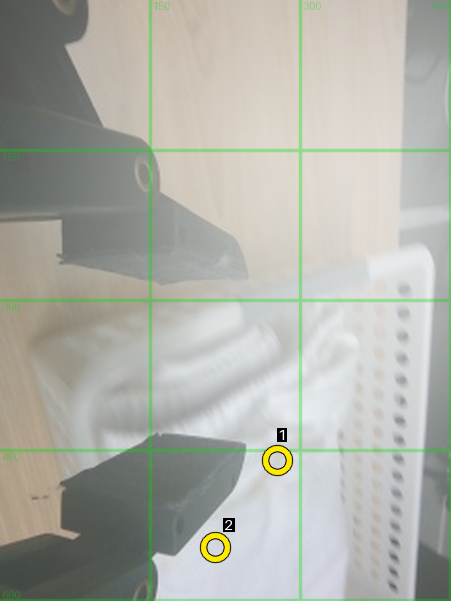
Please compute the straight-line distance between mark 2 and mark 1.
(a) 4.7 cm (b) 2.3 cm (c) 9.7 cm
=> (a)
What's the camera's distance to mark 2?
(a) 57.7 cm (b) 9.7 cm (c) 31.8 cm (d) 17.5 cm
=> (d)
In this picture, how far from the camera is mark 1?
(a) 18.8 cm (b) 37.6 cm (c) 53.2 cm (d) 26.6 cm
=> (a)
